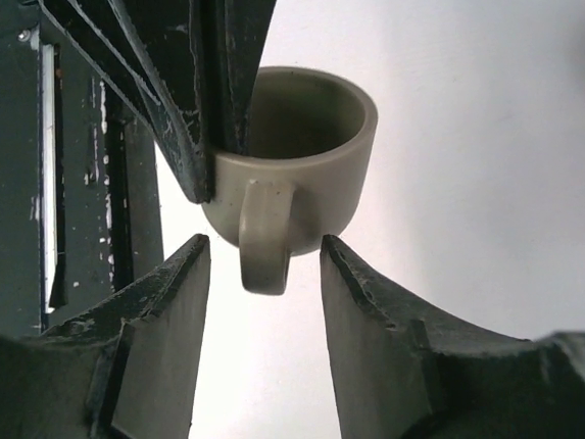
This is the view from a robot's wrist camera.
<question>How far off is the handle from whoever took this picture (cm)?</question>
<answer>12.5 cm</answer>
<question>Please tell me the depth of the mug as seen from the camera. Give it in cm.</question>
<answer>12.7 cm</answer>
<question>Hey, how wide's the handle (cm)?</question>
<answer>1.4 cm</answer>
